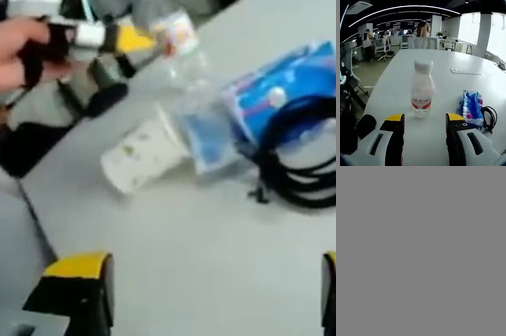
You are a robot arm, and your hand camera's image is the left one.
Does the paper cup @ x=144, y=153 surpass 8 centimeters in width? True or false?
false
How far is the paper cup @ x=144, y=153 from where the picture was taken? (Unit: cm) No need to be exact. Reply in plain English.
About 26 centimeters from the camera.
